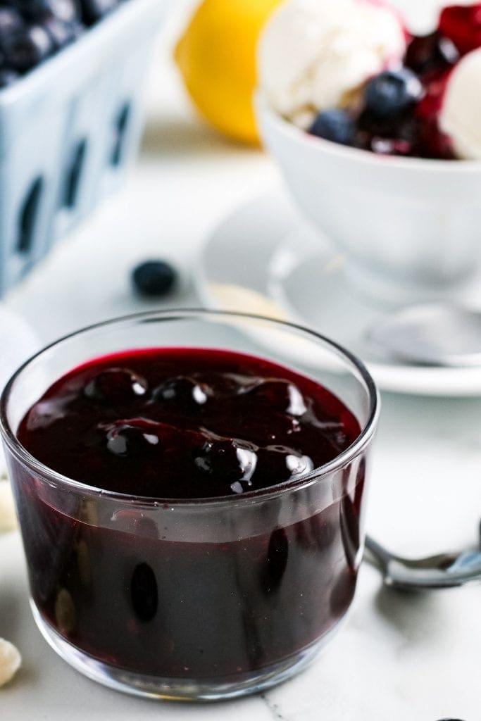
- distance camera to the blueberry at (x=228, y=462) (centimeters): 32.6
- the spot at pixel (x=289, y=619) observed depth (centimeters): 34.0
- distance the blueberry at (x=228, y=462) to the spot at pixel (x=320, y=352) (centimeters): 5.9
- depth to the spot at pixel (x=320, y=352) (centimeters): 37.6
